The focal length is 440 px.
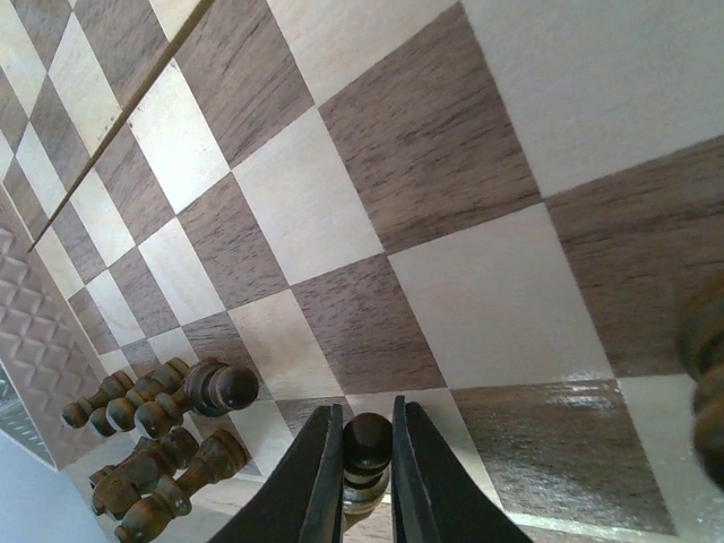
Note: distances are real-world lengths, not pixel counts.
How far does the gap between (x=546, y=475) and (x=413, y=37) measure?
80 mm

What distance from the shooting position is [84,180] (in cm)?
14.7

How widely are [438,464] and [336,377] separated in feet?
0.152

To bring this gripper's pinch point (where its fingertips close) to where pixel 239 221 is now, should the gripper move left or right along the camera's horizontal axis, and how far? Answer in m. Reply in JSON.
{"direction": "left", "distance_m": 0.031}

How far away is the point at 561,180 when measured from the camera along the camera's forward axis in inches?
2.40

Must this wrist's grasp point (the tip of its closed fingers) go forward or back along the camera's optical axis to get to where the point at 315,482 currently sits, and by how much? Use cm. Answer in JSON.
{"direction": "back", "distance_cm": 3.5}

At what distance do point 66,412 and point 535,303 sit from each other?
0.627 ft

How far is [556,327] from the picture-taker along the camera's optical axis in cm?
7.0

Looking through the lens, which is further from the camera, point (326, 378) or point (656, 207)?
point (326, 378)

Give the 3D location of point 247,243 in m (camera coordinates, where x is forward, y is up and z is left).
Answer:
(0.108, 0.007, 0.027)

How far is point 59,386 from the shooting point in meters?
0.248

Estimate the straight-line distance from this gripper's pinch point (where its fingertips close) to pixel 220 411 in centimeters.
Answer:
5.2

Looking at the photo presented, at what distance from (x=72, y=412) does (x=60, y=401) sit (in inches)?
3.50

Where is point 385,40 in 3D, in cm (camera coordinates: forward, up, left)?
(6.8, 3.6, -0.4)

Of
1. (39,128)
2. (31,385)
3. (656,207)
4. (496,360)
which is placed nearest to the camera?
(656,207)

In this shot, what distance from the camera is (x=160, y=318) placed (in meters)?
0.153

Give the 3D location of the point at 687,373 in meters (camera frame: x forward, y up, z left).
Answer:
(0.061, -0.014, -0.046)

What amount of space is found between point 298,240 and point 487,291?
43 millimetres

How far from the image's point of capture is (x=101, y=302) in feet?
0.590

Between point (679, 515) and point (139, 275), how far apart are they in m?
0.154

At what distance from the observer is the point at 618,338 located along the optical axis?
65 millimetres

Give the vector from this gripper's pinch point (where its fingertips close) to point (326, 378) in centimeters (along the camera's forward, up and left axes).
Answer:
(1.5, 0.8, 1.0)

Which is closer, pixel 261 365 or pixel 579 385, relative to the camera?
pixel 579 385

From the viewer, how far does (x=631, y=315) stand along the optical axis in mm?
62

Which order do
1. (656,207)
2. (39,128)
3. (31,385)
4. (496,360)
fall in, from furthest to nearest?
1. (31,385)
2. (39,128)
3. (496,360)
4. (656,207)

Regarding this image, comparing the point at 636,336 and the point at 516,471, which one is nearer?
the point at 636,336

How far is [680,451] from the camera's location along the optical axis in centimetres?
6.6
